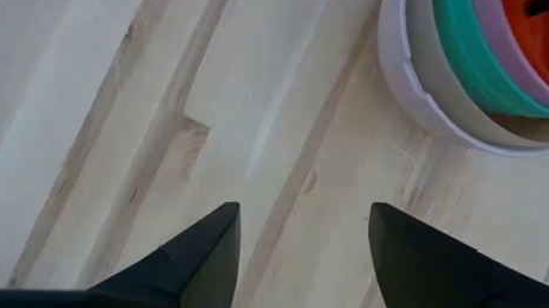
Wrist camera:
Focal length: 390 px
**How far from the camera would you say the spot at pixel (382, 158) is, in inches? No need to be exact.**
Around 13 inches.

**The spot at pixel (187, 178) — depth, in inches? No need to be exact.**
Around 12 inches.

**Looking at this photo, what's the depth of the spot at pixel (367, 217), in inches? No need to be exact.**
Around 13 inches.

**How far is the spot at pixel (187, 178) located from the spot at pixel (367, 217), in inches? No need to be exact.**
Around 6 inches.

